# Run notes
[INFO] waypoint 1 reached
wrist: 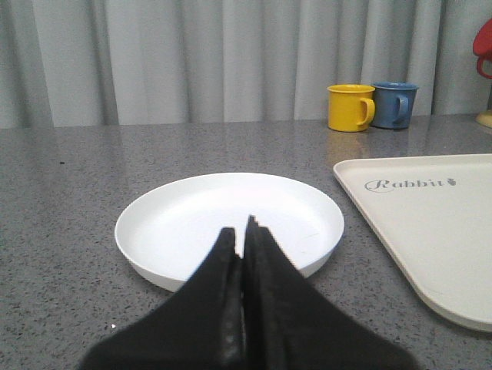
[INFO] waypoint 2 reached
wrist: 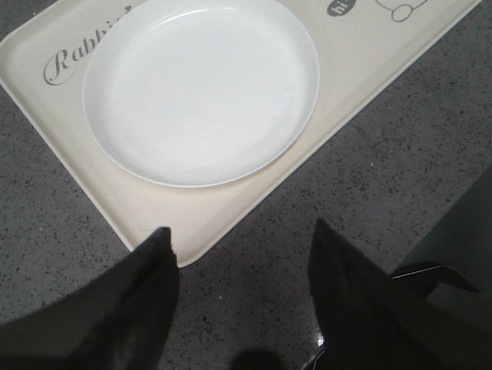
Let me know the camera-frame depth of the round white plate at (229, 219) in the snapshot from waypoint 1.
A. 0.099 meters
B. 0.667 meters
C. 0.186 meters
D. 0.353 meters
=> D
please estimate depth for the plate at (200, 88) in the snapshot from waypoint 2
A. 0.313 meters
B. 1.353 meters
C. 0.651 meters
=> A
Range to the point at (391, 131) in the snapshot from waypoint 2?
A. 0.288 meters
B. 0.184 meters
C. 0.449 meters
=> A
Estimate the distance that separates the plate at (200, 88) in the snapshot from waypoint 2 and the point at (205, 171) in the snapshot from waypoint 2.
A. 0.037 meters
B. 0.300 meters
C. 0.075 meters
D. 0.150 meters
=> C
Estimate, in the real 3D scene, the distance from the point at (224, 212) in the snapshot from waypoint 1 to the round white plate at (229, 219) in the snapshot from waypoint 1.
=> 0.016 meters
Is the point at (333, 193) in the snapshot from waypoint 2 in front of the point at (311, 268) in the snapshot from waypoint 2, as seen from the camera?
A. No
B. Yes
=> A
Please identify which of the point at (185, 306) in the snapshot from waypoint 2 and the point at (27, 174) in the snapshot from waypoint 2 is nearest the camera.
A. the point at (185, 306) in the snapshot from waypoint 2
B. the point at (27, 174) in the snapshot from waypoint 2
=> A
